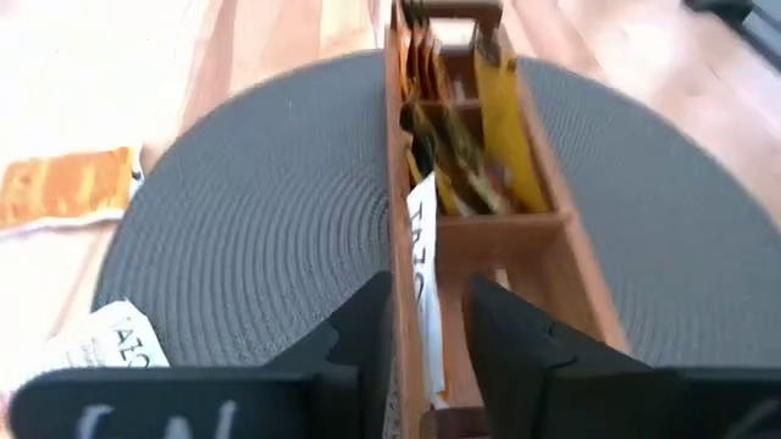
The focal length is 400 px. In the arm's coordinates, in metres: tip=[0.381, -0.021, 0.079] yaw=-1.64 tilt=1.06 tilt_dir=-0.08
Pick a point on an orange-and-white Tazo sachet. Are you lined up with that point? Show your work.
Orange-and-white Tazo sachet: at (71, 189)
Spot straight below the gripper: (430, 292)
Offset right in the picture ≈ -0.196 m
Offset up in the picture ≈ 0.103 m
Picture right, in the arm's axes = (cos(yaw), sin(yaw)) = (cos(-1.64), sin(-1.64)) = (-0.069, -0.998)
Picture up, in the arm's axes = (-sin(yaw), cos(yaw)) = (0.998, -0.069)
Move = offset right × picture right + offset up × picture up = -0.196 × (-0.069, -0.998) + 0.103 × (0.998, -0.069) = (0.116, 0.189) m
Target = tip + move = (0.381, -0.021) + (0.116, 0.189) = (0.497, 0.168) m
Distance to move = √(0.116² + 0.189²) = 0.222 m
Lined up (within 0.02 m)? 0.222 ≥ 0.02, so no
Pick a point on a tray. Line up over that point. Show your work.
Tray: at (535, 245)
Spot straight below the gripper: (430, 292)
Offset right in the picture ≈ 0.055 m
Offset up in the picture ≈ 0.053 m
Picture right, in the arm's axes = (cos(yaw), sin(yaw)) = (cos(-1.64), sin(-1.64)) = (-0.069, -0.998)
Picture up, in the arm's axes = (-sin(yaw), cos(yaw)) = (0.998, -0.069)
Move = offset right × picture right + offset up × picture up = 0.055 × (-0.069, -0.998) + 0.053 × (0.998, -0.069) = (0.049, -0.059) m
Target = tip + move = (0.381, -0.021) + (0.049, -0.059) = (0.430, -0.080) m
Distance to move = √(0.049² + (-0.059)²) = 0.077 m
Already lined up (within 0.02 m)? 0.077 ≥ 0.02, so no
